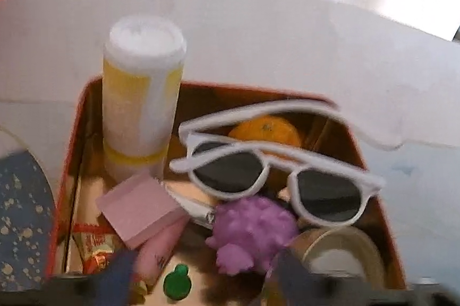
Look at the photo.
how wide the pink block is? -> 39mm
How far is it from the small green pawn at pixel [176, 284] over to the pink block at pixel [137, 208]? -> 50mm
